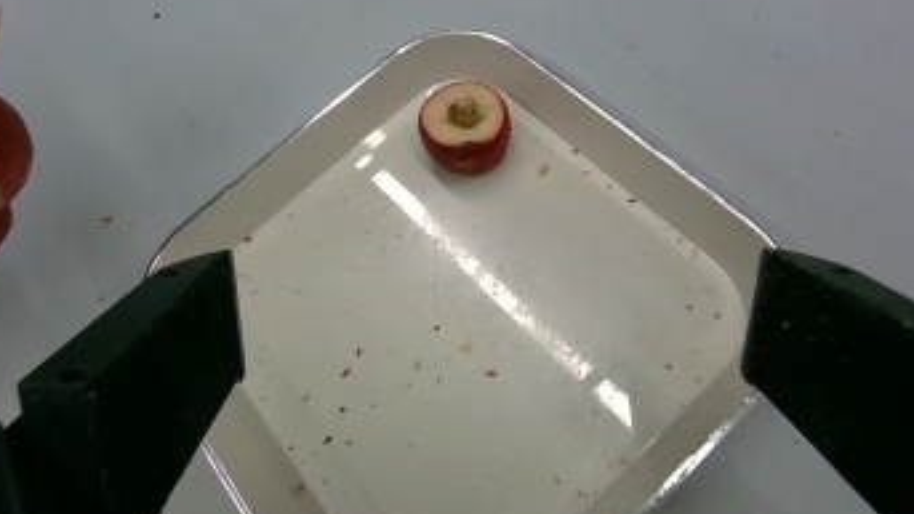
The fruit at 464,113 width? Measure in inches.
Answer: About 1.1 inches
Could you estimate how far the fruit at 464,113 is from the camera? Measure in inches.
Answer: About 7.4 inches
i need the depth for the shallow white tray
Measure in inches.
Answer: About 6.5 inches
